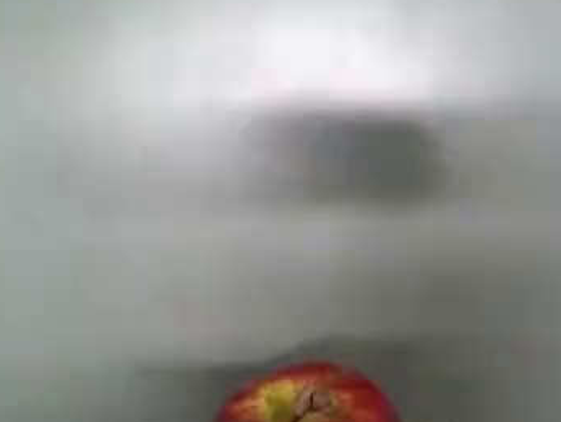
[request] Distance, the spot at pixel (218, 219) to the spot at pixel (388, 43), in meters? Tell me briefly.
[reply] About 0.076 meters.
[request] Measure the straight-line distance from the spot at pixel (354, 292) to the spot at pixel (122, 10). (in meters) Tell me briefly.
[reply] About 0.112 meters.
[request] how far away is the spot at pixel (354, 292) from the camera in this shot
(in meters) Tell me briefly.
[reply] Estimated at 0.202 meters.
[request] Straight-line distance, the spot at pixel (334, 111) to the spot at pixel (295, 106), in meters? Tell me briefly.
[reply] Somewhere around 0.012 meters.
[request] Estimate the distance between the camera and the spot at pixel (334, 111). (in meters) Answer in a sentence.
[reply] Its depth is about 0.193 meters.
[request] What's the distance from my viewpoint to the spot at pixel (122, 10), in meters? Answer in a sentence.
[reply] The spot at pixel (122, 10) sits about 0.198 meters away.
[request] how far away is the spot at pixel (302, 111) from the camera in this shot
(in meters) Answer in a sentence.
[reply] The camera is 0.195 meters from the spot at pixel (302, 111).
